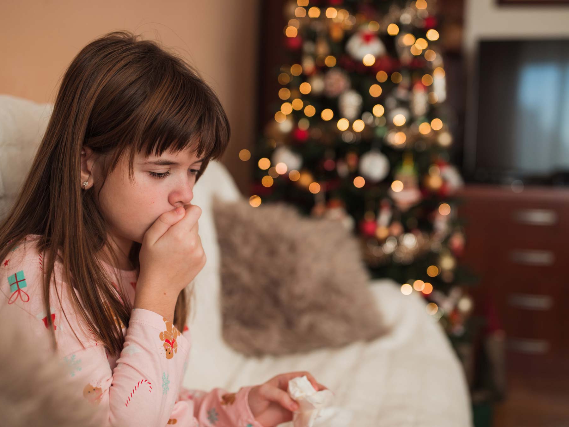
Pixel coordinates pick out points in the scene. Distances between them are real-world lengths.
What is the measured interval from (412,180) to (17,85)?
1.68 metres

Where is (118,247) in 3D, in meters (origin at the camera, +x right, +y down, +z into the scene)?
(-0.25, 0.05, 0.81)

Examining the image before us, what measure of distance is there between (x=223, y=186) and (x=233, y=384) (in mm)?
594

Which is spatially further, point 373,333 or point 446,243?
point 446,243

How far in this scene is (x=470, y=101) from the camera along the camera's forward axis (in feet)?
10.5

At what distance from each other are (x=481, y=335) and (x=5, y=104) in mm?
2321

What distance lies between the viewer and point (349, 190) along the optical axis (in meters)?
2.39

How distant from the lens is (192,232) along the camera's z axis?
0.75m

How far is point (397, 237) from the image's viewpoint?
242 cm

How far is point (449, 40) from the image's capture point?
3142 millimetres

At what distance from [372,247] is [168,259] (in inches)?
71.3

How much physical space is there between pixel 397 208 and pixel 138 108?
6.09 feet

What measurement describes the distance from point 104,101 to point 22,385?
16.3 inches

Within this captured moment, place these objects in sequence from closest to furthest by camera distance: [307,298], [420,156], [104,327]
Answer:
1. [104,327]
2. [307,298]
3. [420,156]

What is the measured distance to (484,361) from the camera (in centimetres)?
236

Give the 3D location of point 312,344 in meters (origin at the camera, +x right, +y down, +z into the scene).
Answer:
(0.07, 0.33, 1.36)

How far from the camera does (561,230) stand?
272 centimetres

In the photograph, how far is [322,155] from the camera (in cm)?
242

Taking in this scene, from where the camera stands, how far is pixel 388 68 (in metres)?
2.38

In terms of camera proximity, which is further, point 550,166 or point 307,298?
point 550,166

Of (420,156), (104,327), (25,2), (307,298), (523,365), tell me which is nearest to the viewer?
(104,327)

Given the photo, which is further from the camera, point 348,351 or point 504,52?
point 504,52

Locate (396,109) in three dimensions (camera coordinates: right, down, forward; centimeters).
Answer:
(48, -45, 236)
